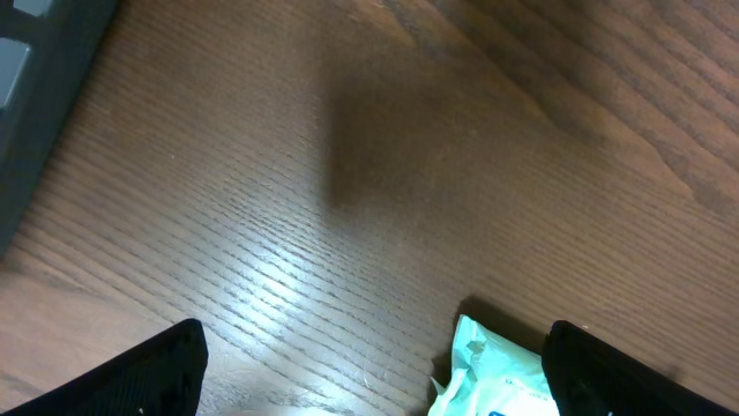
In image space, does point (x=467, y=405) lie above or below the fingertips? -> In the image, point (x=467, y=405) is below the fingertips.
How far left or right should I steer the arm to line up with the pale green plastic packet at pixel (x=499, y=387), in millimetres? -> Just about 63 mm right.
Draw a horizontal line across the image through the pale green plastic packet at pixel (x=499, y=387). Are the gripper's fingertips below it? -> No.
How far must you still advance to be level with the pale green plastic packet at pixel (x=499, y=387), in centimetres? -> 5.5 cm more.
